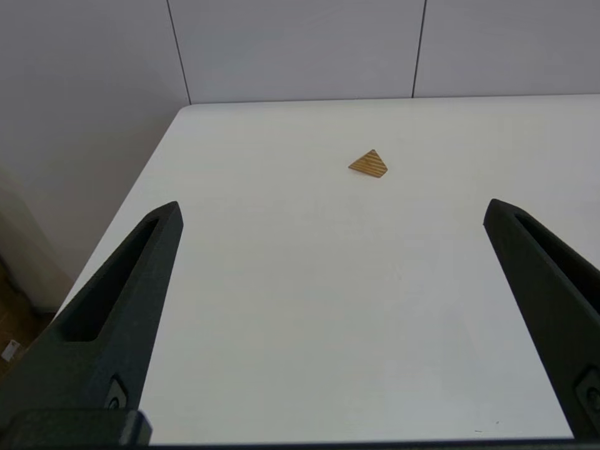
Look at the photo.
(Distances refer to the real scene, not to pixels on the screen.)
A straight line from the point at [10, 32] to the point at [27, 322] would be ninety centimetres long.
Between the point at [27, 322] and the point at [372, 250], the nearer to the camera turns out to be the point at [372, 250].
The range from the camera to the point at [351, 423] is twenty-eight centimetres.
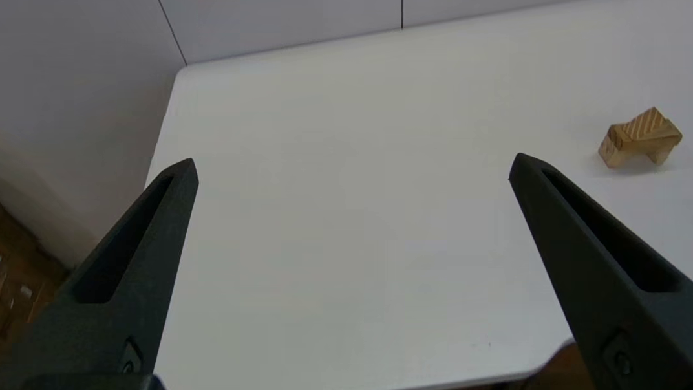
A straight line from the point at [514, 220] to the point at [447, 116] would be nineteen centimetres long.
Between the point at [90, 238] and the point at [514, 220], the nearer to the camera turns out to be the point at [514, 220].
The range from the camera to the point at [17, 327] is one hundred six centimetres.
